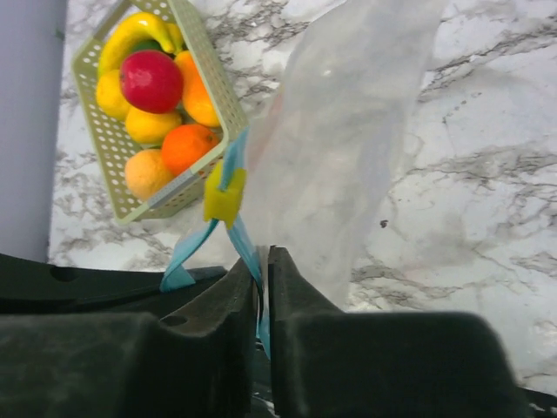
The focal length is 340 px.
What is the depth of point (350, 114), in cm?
39.4
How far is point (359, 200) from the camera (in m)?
0.39
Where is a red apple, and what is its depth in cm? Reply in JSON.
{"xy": [151, 80], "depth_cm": 40.1}
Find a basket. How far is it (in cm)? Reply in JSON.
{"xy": [115, 147], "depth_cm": 50.9}
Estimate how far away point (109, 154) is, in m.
0.49
